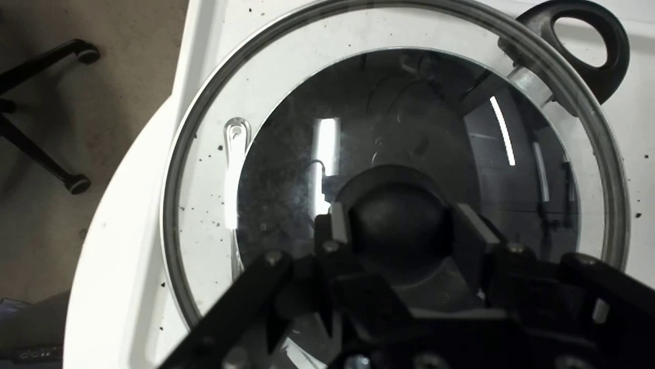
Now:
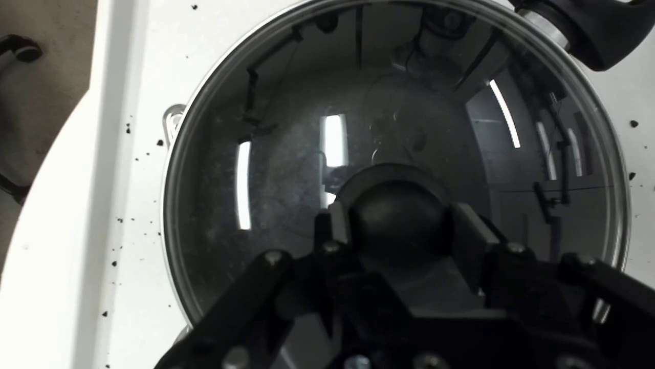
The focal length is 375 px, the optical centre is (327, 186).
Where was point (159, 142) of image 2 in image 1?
[220, 147]
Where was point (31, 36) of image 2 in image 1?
[93, 40]
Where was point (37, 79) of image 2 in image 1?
[94, 79]
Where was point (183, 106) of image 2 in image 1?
[241, 120]
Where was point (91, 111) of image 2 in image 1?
[169, 119]
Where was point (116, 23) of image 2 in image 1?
[194, 50]
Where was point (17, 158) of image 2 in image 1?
[70, 149]
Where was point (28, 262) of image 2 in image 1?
[105, 238]
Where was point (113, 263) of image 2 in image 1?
hidden
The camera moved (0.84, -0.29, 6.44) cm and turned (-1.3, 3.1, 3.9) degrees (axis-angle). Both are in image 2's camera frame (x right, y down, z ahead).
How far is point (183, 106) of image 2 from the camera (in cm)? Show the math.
Same point in image 1: (241, 120)
Lens distortion: small
With the camera's turn undone = (241, 120) rotated by (1.3, -3.1, -3.9) degrees = (214, 117)
Shift in x = 214 - 183 = 31 px
Pixels from centre = 214 - 327 = -113 px
Depth = (focal length * move right - pixels from centre * move ahead) / shift = (375 * 0.84 - (-113) * 6.44) / 31 = (315 - (-727.72)) / 31 = 1042.72 / 31 = 33.6 cm
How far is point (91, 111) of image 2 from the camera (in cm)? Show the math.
Same point in image 1: (169, 119)
Lens distortion: small
With the camera's turn undone = (169, 119) rotated by (1.3, -3.1, -3.9) degrees = (139, 120)
Shift in x = 139 - 91 = 48 px
Pixels from centre = 139 - 327 = -188 px
Depth = (focal length * move right - pixels from centre * move ahead) / shift = (375 * 0.84 - (-188) * 6.44) / 48 = (315 - (-1210.72)) / 48 = 1525.72 / 48 = 31.8 cm
